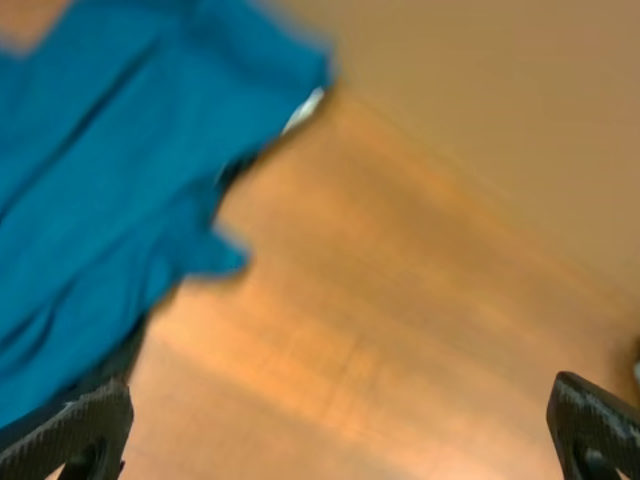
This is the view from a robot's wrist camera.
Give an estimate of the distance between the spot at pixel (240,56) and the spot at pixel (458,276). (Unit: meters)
About 0.373 m.

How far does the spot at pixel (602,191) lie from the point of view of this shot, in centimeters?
It's 51.2 cm away.

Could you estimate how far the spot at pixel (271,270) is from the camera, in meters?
It's roughly 0.457 m from the lens.

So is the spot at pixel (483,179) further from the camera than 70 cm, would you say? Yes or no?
no

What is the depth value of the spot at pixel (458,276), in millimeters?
550 mm or so.

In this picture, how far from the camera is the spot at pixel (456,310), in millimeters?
It's about 528 mm away.

